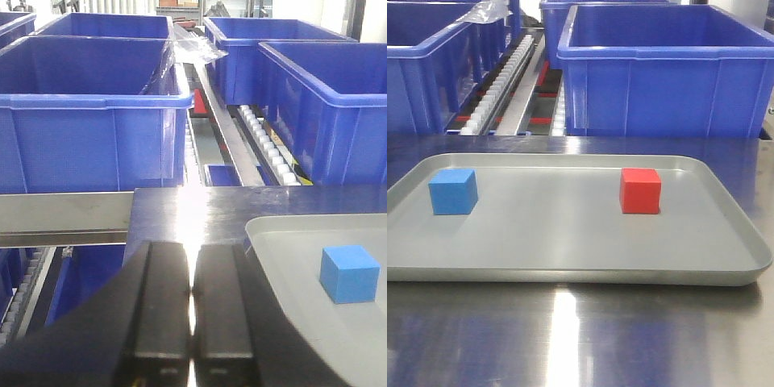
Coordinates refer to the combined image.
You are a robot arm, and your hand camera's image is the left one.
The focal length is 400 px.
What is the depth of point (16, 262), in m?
1.062
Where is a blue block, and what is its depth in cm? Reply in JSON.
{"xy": [348, 273], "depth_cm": 31.9}
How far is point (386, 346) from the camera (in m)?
0.290
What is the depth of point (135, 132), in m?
0.548
